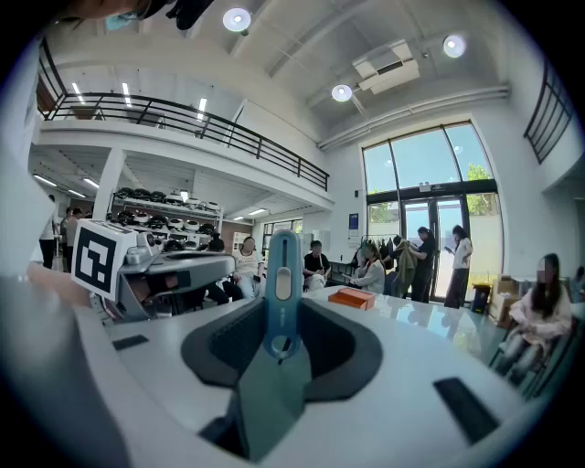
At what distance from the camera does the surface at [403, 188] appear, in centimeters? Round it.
280 cm from the camera.
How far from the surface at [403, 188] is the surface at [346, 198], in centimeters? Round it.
roughly 159 cm
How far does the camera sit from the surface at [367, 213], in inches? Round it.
Roughly 141 in from the viewpoint.
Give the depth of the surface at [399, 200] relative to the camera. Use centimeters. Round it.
Depth: 288 cm.
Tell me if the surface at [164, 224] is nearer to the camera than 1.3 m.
No
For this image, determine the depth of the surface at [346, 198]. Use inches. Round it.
Close to 153 in.
